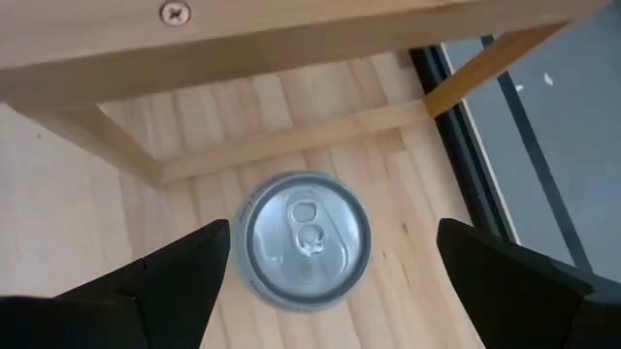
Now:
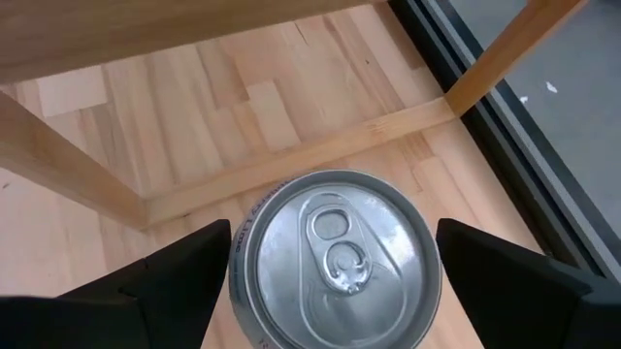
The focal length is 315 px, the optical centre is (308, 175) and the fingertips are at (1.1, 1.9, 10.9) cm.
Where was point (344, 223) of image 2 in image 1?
[313, 212]
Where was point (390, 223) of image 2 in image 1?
[345, 215]
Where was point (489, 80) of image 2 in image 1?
[463, 92]
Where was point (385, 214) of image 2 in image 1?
[343, 208]
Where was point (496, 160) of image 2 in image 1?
[456, 160]
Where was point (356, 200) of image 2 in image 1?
[324, 196]
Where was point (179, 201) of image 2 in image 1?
[187, 167]
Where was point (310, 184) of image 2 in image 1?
[295, 185]
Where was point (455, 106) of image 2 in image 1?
[431, 109]
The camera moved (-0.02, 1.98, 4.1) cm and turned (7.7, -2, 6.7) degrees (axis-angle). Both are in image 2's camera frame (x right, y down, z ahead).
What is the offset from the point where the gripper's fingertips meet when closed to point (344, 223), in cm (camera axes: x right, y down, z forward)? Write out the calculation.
Same point in image 1: (313, 212)
Lens distortion: small
Corrected for the turn = (313, 212) rotated by (-7.7, 2, -6.7) degrees = (331, 254)
Disparity in y = 254 − 223 = 31 px
Pixels from centre = 254 − 175 = 79 px
Depth = (focal length × move down − pixels from centre × move ahead) ÷ disparity = (315 × 1.98 − 79 × 4.1) ÷ 31 = (623.7 − 323.9) ÷ 31 = 299.8 ÷ 31 = 9.7 cm
Right of the camera = (x − centre x) × depth ÷ focal length = (344 − 308) × 9.7 ÷ 315 = 1.1 cm
Down from the camera = (y − centre y) × depth ÷ focal length = (223 − 175) × 9.7 ÷ 315 = 1.5 cm
Offset = (right, down, depth) − fingertips = (1.1, 1.5, 9.7) − (1.1, 1.9, 10.9) = (0.0, -0.4, -1.2) cm
Between the fingers? yes
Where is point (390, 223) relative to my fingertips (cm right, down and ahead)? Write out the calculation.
Same point in image 1: (345, 215)
Lens distortion: small
Corrected for the turn = (345, 215) rotated by (-7.7, 2, -6.7) degrees = (364, 254)
Disparity in y = 254 − 223 = 31 px
Pixels from centre = 254 − 175 = 79 px
Depth = (focal length × move down − pixels from centre × move ahead) ÷ disparity = (315 × 1.98 − 79 × 4.1) ÷ 31 = (623.7 − 323.9) ÷ 31 = 299.8 ÷ 31 = 9.7 cm
Right of the camera = (x − centre x) × depth ÷ focal length = (390 − 308) × 9.7 ÷ 315 = 2.5 cm
Down from the camera = (y − centre y) × depth ÷ focal length = (223 − 175) × 9.7 ÷ 315 = 1.5 cm
Offset = (right, down, depth) − fingertips = (2.5, 1.5, 9.7) − (1.1, 1.9, 10.9) = (1.4, -0.4, -1.2) cm
Between the fingers? yes
